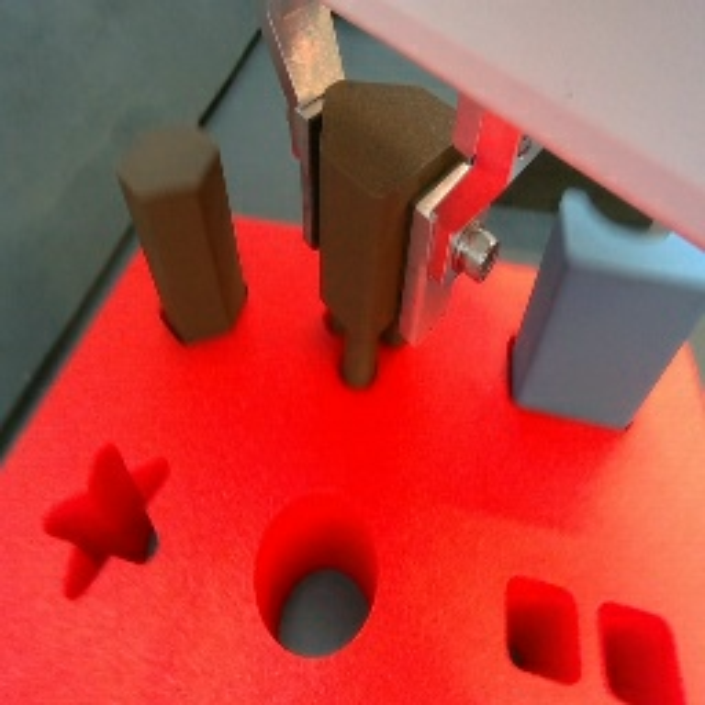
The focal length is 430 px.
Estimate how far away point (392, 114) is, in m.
0.119
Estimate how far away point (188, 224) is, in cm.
13.8
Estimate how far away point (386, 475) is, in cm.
13.8
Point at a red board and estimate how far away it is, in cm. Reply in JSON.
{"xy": [196, 593], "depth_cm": 12.1}
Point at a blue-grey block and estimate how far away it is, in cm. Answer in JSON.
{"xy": [601, 304], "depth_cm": 11.9}
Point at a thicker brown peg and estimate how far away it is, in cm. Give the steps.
Position in the image: (185, 235)
Endpoints: (142, 241), (234, 223)
Apparent size = √((234 − 142)² + (241 − 223)²) = 94 px
Real size ≈ 3.1 cm
Distance = focal length × real size / apparent size = 430 × 3.1 / 94 = 14.2 cm
